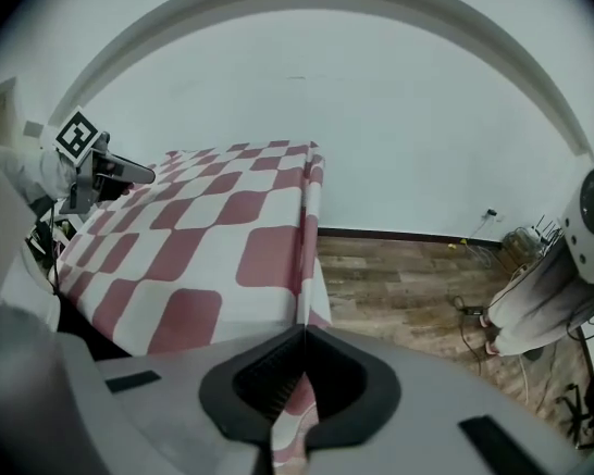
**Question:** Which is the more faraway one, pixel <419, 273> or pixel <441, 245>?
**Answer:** pixel <441, 245>

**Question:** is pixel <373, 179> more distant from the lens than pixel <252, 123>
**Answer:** yes

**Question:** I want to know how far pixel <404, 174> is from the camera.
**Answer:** ~83.4 cm

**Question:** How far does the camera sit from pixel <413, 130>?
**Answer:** ~65.5 cm

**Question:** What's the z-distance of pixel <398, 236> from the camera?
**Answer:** ~113.1 cm

